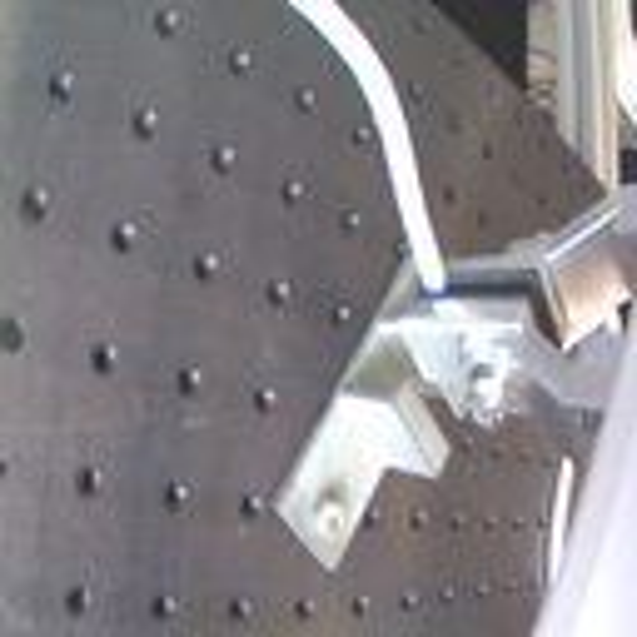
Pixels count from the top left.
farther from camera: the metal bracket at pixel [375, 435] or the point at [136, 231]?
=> the metal bracket at pixel [375, 435]
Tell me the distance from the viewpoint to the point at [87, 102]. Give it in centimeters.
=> 12.7 centimeters
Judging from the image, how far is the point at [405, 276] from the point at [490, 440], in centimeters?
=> 7.6 centimeters
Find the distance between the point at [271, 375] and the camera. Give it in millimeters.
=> 159 millimeters
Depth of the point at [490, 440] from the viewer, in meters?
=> 0.222 meters
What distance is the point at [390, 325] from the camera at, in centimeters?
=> 17.8 centimeters
